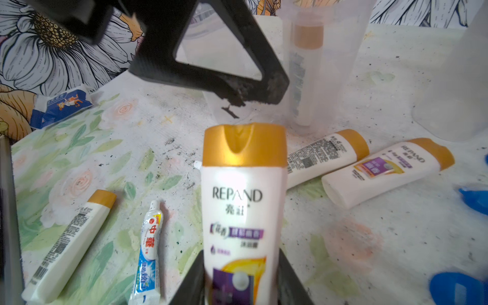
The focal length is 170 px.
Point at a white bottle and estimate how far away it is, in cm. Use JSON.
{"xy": [49, 278], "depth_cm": 18.6}
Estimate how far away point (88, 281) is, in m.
0.193
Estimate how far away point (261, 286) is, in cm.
6.6
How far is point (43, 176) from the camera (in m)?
0.311
